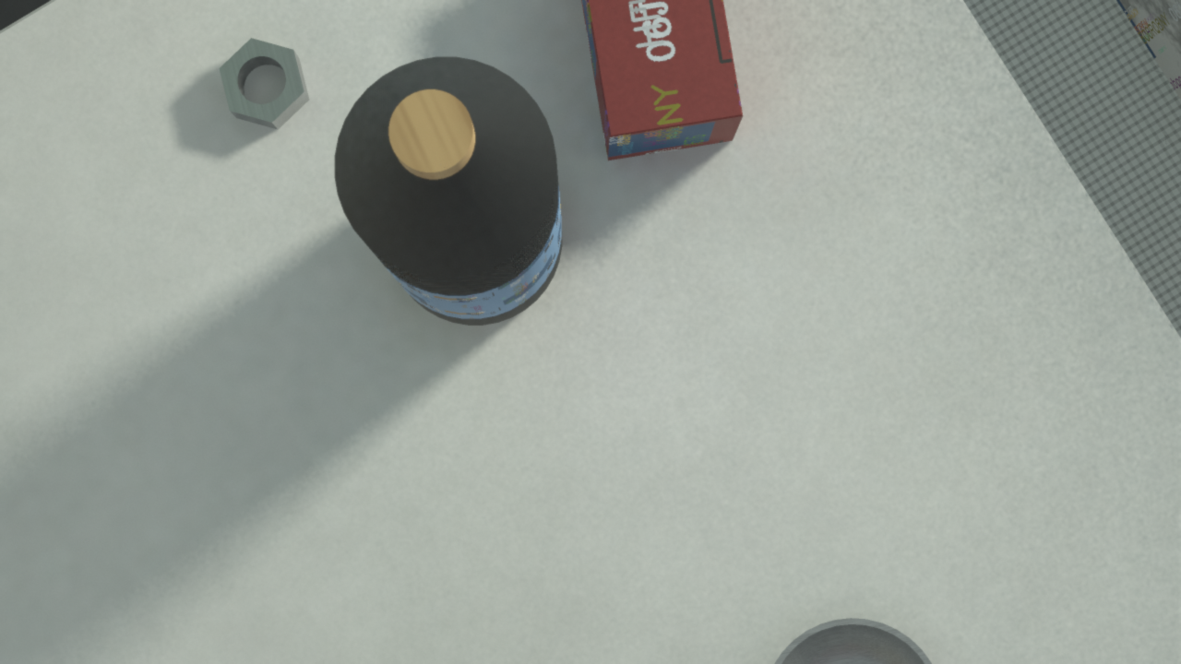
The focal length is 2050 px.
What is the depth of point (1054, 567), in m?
1.029
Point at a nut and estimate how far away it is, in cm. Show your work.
Position in the image: (247, 64)
Endpoints: (232, 113), (295, 54)
Size in the image = √((295 − 232)² + (113 − 54)²) = 86 px
Physical size ≈ 4.3 cm
Distance = focal length × physical size / size in the image = 2050 × 4.3 / 86 = 102.5 cm
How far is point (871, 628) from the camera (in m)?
1.005
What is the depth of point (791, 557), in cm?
102.9
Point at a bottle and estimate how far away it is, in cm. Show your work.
Position in the image: (454, 187)
Endpoints: (377, 257), (544, 116)
Size in the image = √((544 − 377)² + (257 − 116)²) = 219 px
Physical size ≈ 8.6 cm
Distance = focal length × physical size / size in the image = 2050 × 8.6 / 219 = 80.5 cm
